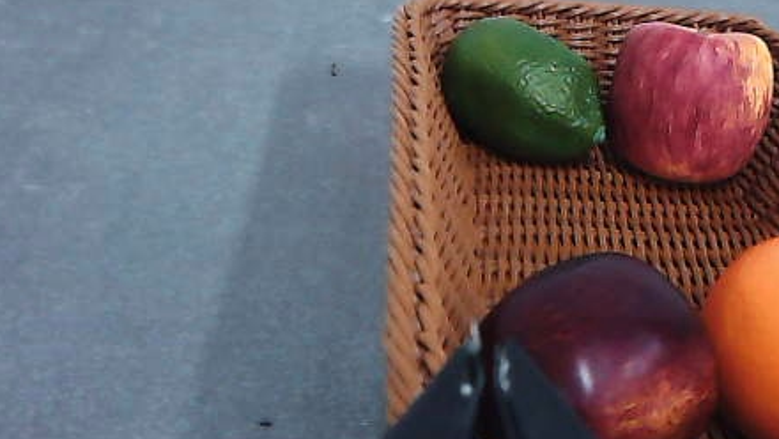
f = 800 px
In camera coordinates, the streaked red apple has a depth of 335 millimeters.
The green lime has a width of 81 millimeters.
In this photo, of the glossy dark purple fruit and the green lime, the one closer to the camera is the glossy dark purple fruit.
